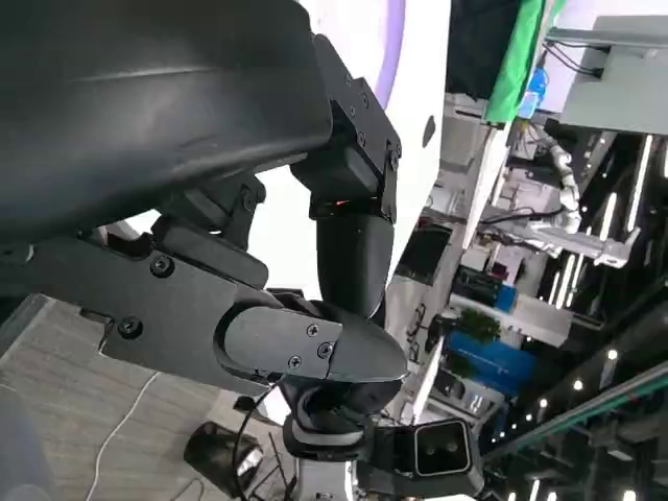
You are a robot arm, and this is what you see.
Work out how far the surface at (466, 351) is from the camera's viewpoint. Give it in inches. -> The depth is 195.2 in.
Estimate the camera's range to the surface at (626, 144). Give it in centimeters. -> I'd estimate 458.8 cm.
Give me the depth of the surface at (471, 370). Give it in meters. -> I'd estimate 4.926 m.
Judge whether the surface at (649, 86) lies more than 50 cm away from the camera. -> Yes
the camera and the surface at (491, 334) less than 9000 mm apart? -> Yes
